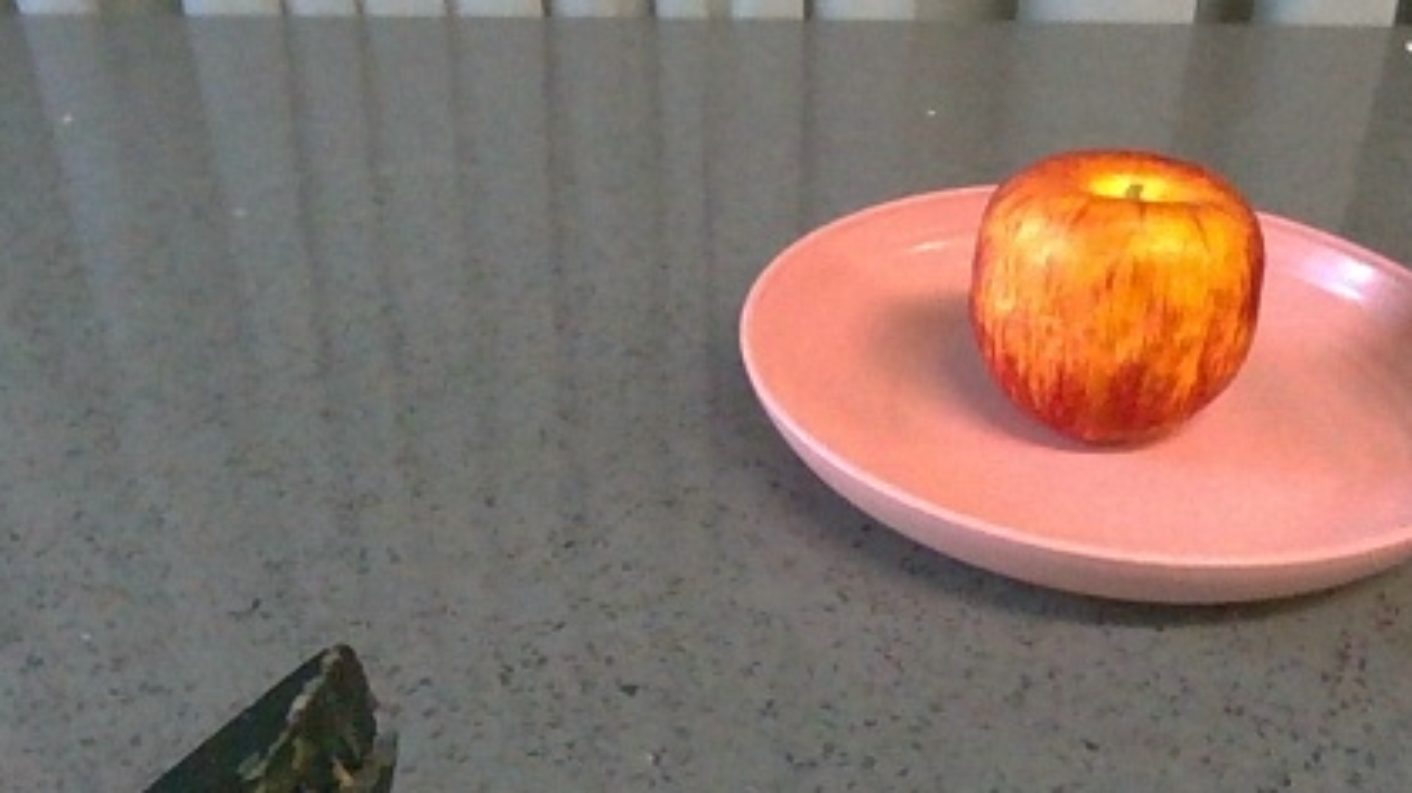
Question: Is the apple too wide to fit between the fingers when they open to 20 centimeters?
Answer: No

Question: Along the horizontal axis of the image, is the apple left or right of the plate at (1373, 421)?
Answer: Left

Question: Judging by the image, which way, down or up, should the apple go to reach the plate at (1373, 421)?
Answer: Down

